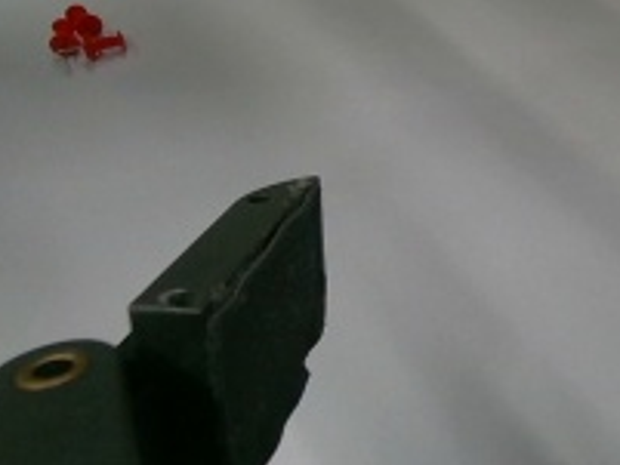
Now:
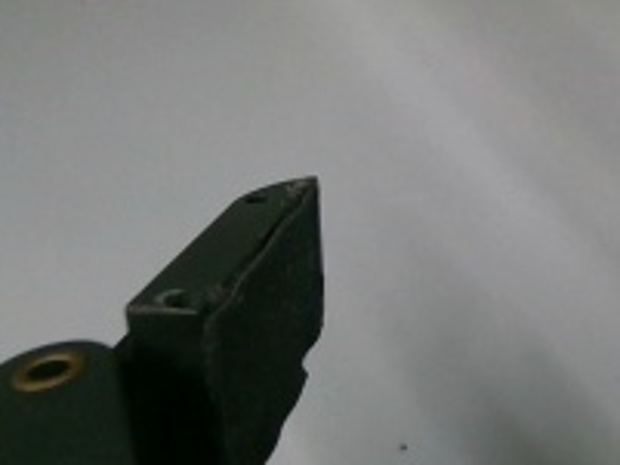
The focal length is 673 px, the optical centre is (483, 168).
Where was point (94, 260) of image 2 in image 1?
[81, 320]
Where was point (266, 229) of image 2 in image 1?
on the gripper
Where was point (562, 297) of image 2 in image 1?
[521, 338]
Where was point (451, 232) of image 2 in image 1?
[418, 281]
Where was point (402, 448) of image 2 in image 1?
out of view
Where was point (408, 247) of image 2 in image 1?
[378, 297]
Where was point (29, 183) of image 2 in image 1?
[18, 249]
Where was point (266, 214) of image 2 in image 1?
on the gripper
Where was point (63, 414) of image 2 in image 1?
on the gripper
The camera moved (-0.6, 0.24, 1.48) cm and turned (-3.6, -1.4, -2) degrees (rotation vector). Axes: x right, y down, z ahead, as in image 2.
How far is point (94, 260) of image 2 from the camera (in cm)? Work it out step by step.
Match in image 1: (81, 320)
Lens distortion: small
Corrected for the turn = (81, 320) rotated by (3.6, 1.4, 2) degrees = (103, 261)
Shift in x = 103 - 94 = 9 px, too small to triangulate
Estimated depth ≈ 16.8 cm
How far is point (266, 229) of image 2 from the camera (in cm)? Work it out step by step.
Match in image 1: it moves with the camera, so can't triangulate
Estimated depth ≈ 8.0 cm
